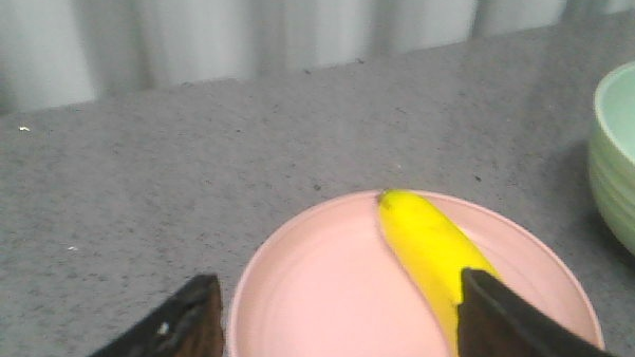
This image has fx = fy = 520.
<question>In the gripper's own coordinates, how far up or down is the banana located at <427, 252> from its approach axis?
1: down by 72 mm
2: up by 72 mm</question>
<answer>1: down by 72 mm</answer>
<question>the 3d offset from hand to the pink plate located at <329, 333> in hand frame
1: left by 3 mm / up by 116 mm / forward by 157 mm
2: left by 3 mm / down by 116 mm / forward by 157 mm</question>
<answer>2: left by 3 mm / down by 116 mm / forward by 157 mm</answer>
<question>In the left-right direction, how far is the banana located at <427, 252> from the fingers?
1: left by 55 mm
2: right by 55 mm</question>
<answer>2: right by 55 mm</answer>
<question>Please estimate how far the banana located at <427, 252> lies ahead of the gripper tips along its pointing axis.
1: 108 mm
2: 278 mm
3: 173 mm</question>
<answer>3: 173 mm</answer>
